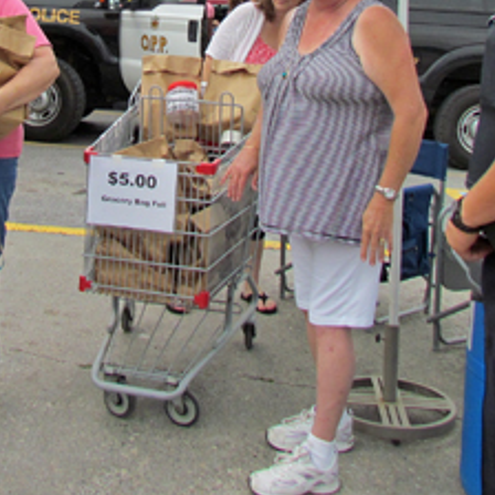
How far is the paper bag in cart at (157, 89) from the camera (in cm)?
360.2
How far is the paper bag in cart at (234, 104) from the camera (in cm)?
359.8
